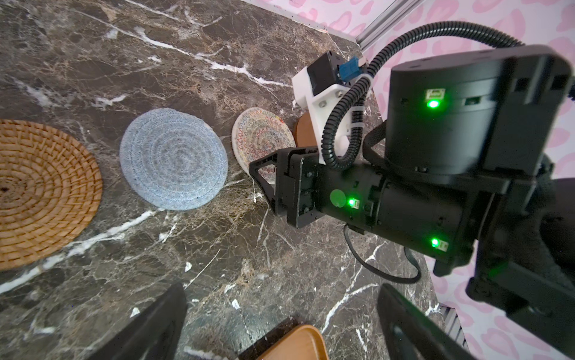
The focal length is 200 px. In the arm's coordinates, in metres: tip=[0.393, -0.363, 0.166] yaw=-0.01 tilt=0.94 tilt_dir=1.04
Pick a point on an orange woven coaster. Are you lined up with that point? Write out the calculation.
Orange woven coaster: at (40, 193)
Spot straight below the gripper: (197, 270)
Gap right in the picture ~ -0.128 m
Gap up in the picture ~ 0.060 m
Picture right, in the arm's axes = (cos(yaw), sin(yaw)) = (cos(-0.01), sin(-0.01)) = (1.000, -0.010)
Picture up, in the arm's axes = (-sin(yaw), cos(yaw)) = (0.010, 1.000)
Move = gap right * picture right + gap up * picture up = -0.128 * (1.000, -0.010) + 0.060 * (0.010, 1.000) = (-0.127, 0.061) m
New position = tip + move = (0.393, -0.363) + (-0.127, 0.061) = (0.266, -0.302) m
Length of the move = sqrt((-0.127)**2 + 0.061**2) = 0.141 m
Lined up (within 0.02 m)? 0.141 >= 0.02, so no
